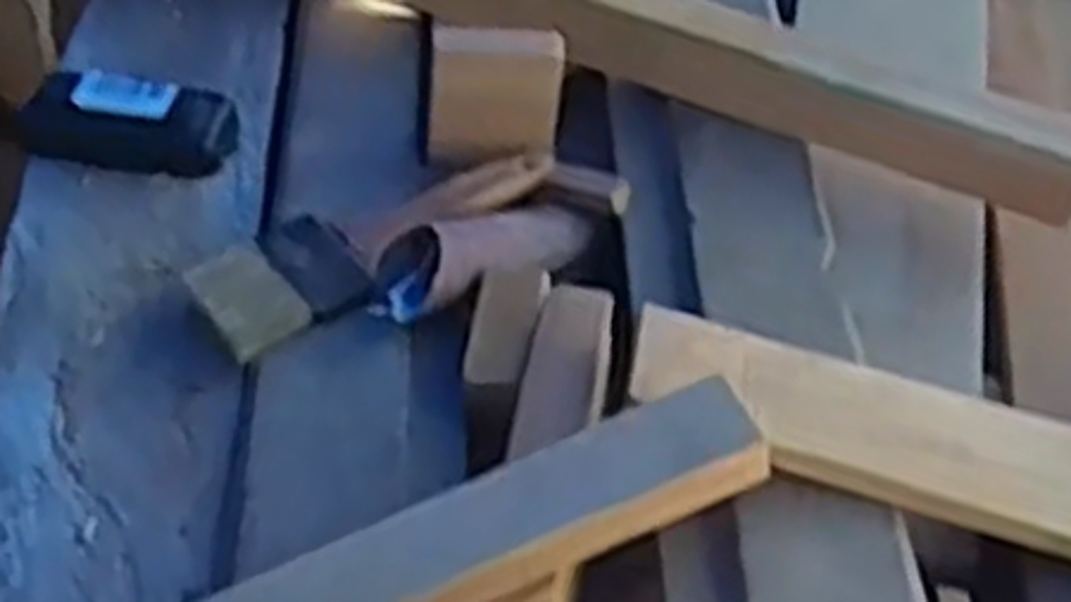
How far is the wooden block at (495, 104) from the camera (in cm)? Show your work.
Opposite edges: (473, 26), (473, 163)
Actual span ≈ 6.8 cm
Span in pixels = 163 - 26 = 137 px
Focal length ≈ 1550 px
Depth = focal length × actual span / span in pixels = 1550 × 6.8 / 137 = 76.9 cm
